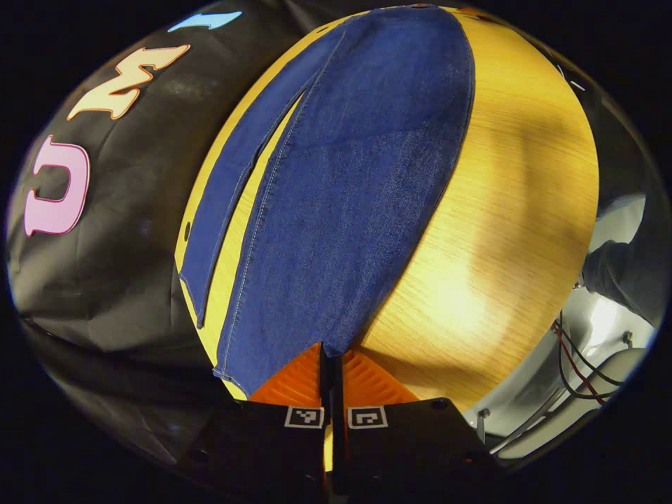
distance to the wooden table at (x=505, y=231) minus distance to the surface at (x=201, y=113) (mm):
-339
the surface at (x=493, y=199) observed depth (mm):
92
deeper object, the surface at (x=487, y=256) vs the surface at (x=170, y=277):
surface at (x=170, y=277)
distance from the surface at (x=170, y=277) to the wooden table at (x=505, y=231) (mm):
821
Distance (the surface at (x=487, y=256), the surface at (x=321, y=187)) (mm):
133
